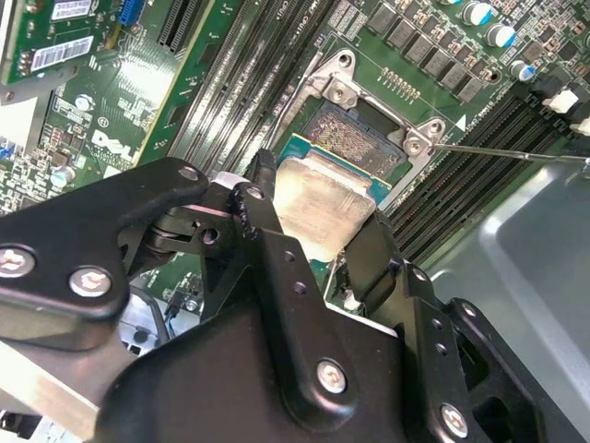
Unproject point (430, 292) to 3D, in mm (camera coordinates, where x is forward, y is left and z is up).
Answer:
(115, -43, -23)

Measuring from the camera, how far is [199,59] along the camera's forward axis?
0.143 metres

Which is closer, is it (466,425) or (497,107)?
(466,425)

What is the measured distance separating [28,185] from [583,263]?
27.6 centimetres

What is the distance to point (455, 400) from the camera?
7.2 cm

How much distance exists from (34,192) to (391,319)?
0.665 feet

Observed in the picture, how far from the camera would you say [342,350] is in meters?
0.068

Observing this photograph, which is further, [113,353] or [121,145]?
[121,145]

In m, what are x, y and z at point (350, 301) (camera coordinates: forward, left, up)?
(0.228, -0.036, -0.051)

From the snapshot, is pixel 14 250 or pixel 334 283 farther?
pixel 334 283

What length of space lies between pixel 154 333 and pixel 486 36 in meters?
0.288

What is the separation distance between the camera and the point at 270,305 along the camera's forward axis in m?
0.073

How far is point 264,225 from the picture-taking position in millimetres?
97

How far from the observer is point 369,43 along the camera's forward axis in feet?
0.518

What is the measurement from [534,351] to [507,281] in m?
0.037

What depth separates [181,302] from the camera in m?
0.248

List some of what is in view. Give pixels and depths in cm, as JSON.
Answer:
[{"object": "thin steel locking lever", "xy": [503, 152], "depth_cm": 14.1}]

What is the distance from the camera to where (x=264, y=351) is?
6.8 centimetres
